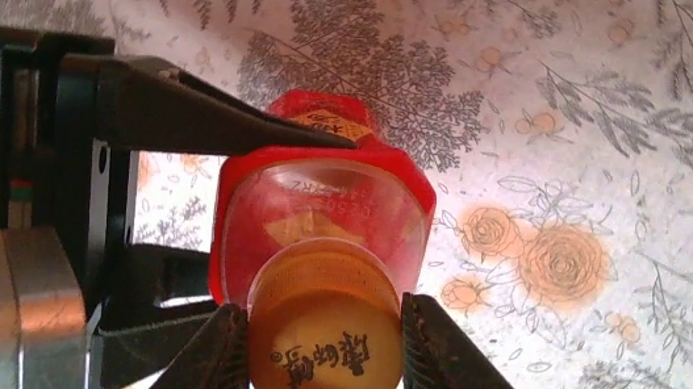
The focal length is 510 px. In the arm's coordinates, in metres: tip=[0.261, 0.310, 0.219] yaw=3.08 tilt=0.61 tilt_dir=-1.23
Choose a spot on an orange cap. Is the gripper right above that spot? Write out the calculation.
Orange cap: at (324, 354)
Going straight down, the gripper lands at: (323, 325)
Offset right in the picture ~ 0.000 m
Offset up in the picture ~ -0.005 m
Picture right, in the arm's axes = (cos(yaw), sin(yaw)) = (cos(3.08), sin(3.08)) = (-0.998, 0.062)
Picture up, in the arm's axes = (-sin(yaw), cos(yaw)) = (-0.062, -0.998)
Move = offset right * picture right + offset up * picture up = 0.000 * (-0.998, 0.062) + (-0.005) * (-0.062, -0.998) = (0.000, 0.005) m
Target = tip + move = (0.261, 0.310) + (0.000, 0.005) = (0.261, 0.315) m
Length of the move = sqrt(0.000**2 + 0.005**2) = 0.005 m
Lined up (within 0.02 m)? 0.005 < 0.02, so yes
